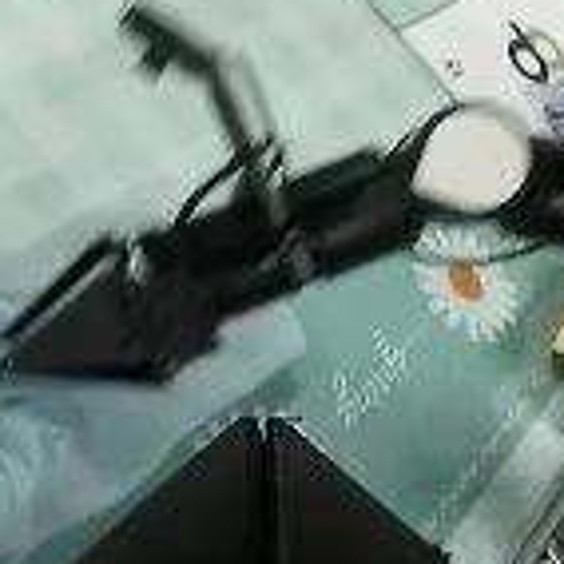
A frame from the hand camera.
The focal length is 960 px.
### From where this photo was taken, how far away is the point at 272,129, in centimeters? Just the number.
83.5

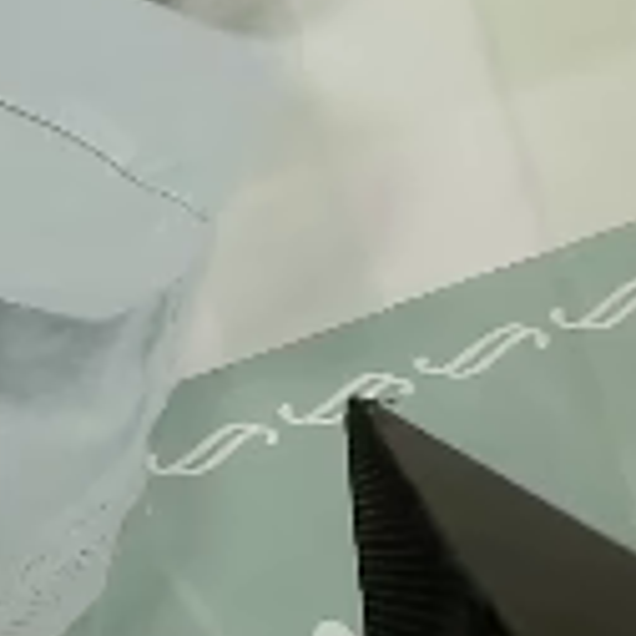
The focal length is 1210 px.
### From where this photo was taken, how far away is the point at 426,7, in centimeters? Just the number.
28.0

